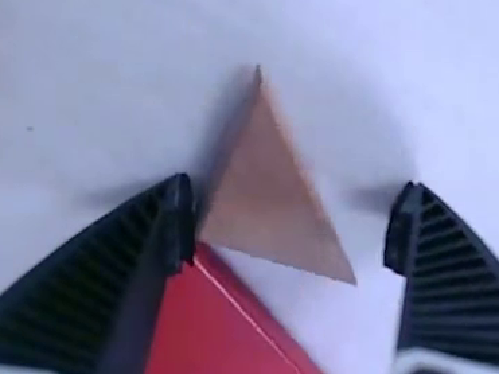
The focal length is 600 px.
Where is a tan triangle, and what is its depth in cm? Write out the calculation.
Pixel: (268, 178)
Edge pixels: (198, 225), (307, 174)
Size in pixels = sqrt((307 - 198)^2 + (225 - 174)^2) = 120 px
True size: about 2.5 cm
Distance from the camera = focal length * true size / size in pixels = 600 * 2.5 / 120 = 12.5 cm
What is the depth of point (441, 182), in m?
0.127
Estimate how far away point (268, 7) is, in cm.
11.1
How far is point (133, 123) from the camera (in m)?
0.119
